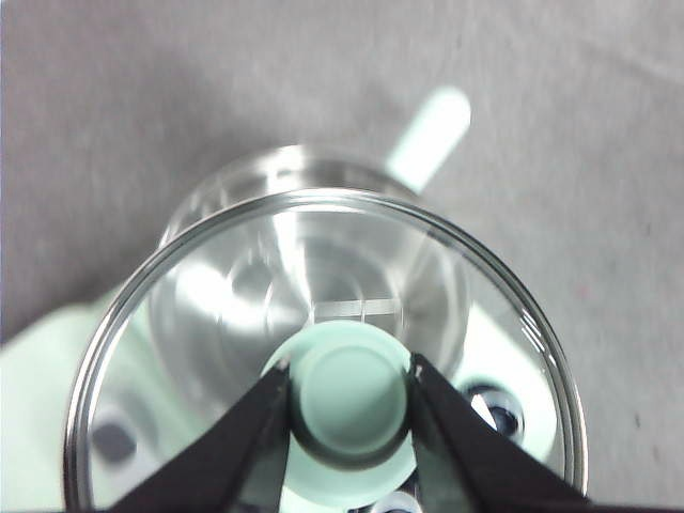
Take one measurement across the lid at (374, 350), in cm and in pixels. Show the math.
Physical span ≈ 14.9 cm
Endpoints: (89, 350), (559, 350)
Apparent span = 559 − 89 = 470 px
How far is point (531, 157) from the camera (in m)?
0.432
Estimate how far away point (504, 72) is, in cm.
45.6
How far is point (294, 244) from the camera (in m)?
0.182
